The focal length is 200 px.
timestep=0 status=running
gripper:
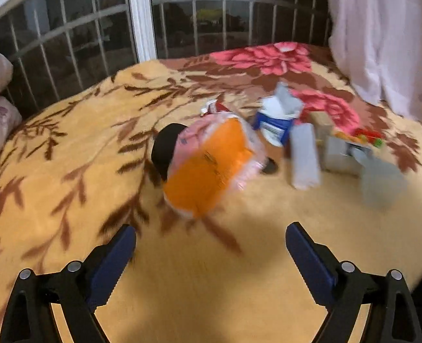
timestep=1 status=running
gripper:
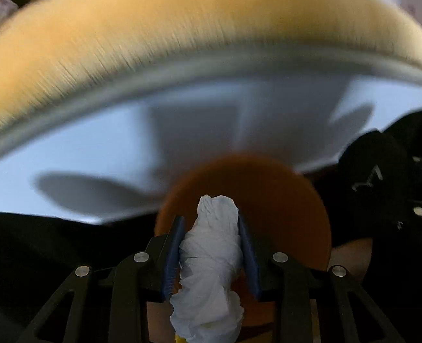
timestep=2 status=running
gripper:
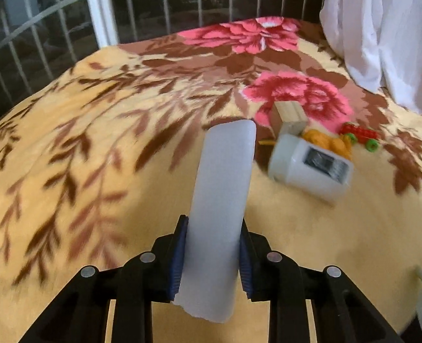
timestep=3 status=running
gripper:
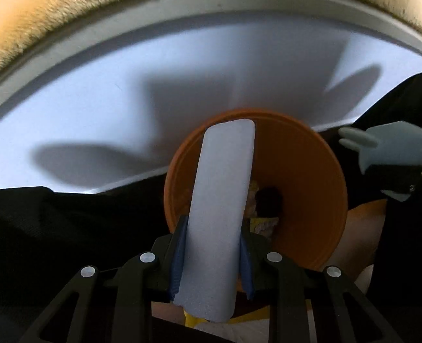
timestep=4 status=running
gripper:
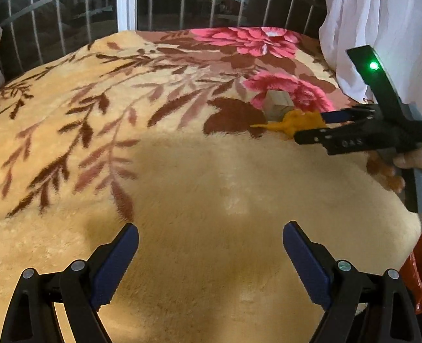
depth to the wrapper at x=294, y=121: 25.5 cm.
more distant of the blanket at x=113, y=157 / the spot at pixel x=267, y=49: The spot at pixel x=267, y=49.
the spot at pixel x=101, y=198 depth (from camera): 16.8 cm.
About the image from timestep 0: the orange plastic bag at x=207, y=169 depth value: 18.1 cm.
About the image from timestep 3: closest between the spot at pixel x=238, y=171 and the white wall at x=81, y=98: The spot at pixel x=238, y=171.
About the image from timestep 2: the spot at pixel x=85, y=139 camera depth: 23.3 cm.
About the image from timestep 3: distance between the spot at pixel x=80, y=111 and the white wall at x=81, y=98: 2.1 cm.
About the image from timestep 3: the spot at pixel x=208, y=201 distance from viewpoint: 10.9 cm.
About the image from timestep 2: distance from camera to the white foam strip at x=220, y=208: 10.4 cm.
